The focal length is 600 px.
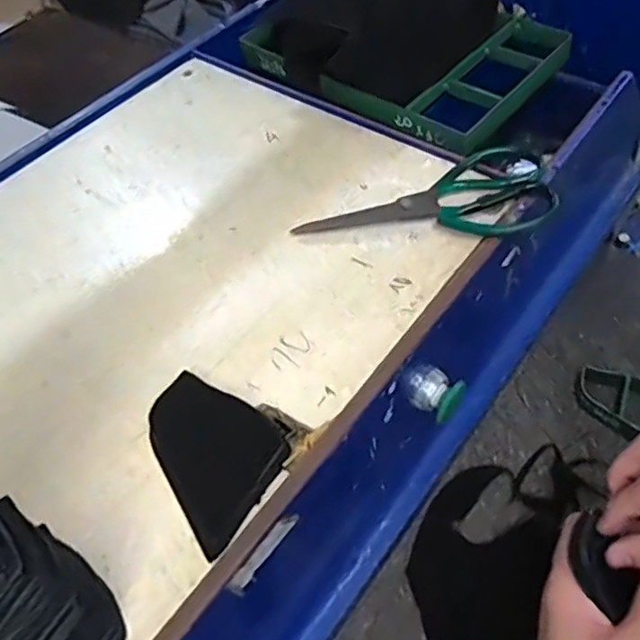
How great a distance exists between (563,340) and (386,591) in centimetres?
37.1

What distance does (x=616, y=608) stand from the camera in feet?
1.07

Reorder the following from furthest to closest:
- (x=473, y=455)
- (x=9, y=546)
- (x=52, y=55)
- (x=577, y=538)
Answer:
(x=52, y=55) → (x=473, y=455) → (x=577, y=538) → (x=9, y=546)

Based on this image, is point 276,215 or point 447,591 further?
point 447,591

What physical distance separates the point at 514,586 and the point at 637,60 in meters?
0.59

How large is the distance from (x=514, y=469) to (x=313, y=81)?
18.63 inches

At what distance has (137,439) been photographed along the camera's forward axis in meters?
0.42

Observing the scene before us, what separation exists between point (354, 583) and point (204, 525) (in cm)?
19.4

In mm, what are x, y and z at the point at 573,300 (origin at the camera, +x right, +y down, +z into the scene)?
(344, -26, 778)

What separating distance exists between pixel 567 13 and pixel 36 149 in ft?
1.93

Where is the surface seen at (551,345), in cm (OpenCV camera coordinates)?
(30.0, 3.3, 74.7)

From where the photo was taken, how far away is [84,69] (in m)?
1.47

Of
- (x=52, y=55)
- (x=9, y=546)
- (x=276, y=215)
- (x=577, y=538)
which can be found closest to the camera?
(x=9, y=546)

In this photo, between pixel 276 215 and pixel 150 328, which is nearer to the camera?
pixel 150 328

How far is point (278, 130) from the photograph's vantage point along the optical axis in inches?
22.96

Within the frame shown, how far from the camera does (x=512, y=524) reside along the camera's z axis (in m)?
0.63

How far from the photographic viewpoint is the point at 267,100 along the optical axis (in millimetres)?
616

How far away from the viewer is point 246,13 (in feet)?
2.34

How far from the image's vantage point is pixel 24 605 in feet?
0.93

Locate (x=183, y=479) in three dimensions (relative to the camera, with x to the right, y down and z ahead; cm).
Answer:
(-8.2, 9.8, 39.3)

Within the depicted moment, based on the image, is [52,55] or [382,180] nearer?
[382,180]

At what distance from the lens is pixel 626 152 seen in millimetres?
714

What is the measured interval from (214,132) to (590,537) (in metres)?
0.48
